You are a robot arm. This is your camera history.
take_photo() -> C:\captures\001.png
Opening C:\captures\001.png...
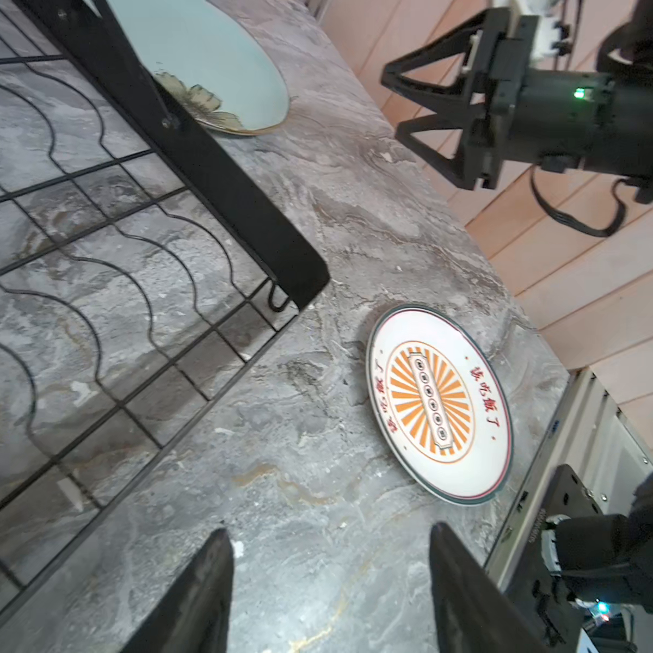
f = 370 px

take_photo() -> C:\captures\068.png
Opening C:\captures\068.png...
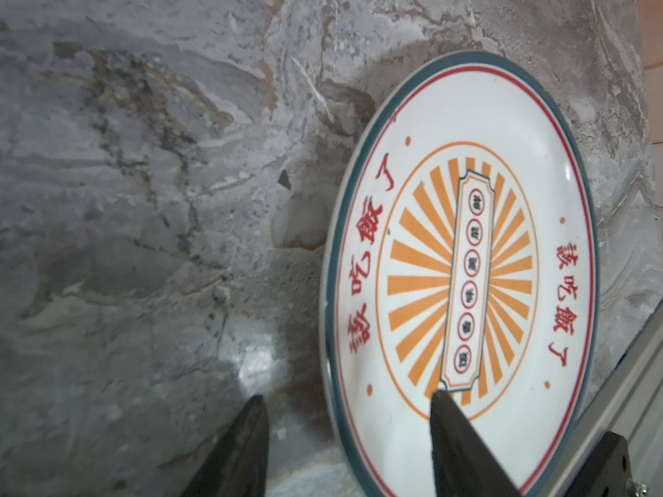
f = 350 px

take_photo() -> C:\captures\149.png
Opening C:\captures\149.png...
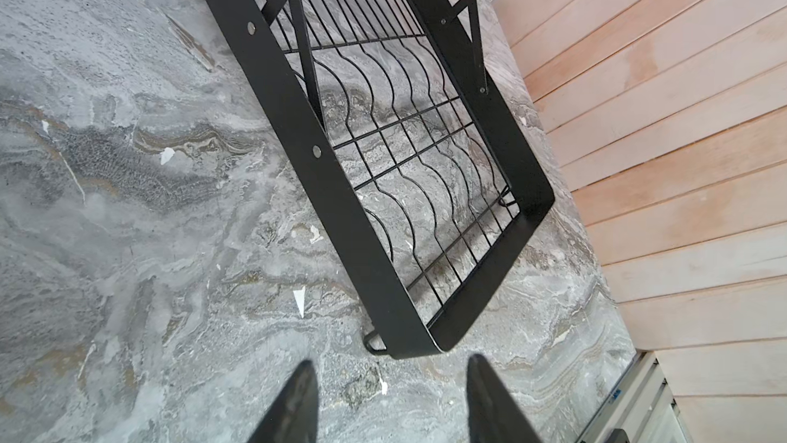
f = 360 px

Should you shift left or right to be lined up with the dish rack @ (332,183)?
Left
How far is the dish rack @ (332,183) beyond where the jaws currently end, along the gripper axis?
~6.3 inches
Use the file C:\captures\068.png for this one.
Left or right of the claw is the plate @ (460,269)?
Right
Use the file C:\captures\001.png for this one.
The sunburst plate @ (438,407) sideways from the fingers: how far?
Right: 4.2 inches
